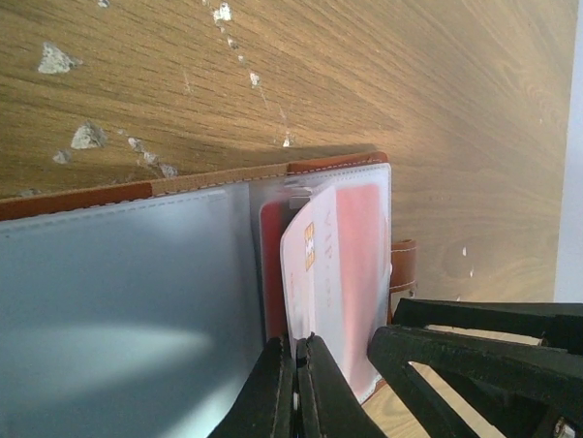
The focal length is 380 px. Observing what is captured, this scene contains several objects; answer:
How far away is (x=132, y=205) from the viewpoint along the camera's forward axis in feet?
0.274

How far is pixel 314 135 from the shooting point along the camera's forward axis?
13.1 cm

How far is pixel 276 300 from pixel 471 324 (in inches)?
4.02

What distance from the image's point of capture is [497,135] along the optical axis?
0.275 m

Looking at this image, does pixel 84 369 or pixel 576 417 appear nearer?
pixel 84 369

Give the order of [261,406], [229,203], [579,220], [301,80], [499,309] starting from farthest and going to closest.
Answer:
1. [579,220]
2. [499,309]
3. [301,80]
4. [229,203]
5. [261,406]

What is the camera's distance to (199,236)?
9.5 centimetres

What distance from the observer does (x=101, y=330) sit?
78 mm

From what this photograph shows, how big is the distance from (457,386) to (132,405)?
138 millimetres

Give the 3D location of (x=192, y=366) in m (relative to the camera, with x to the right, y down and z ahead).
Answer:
(-0.025, 0.037, 0.095)

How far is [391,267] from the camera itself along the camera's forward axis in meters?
0.158

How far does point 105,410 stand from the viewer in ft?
0.262

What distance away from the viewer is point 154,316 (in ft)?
0.284

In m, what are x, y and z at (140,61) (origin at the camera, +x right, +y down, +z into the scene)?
(-0.034, -0.036, 0.086)

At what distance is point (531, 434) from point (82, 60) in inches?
7.80

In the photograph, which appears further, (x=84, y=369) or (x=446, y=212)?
(x=446, y=212)

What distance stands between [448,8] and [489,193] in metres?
0.130
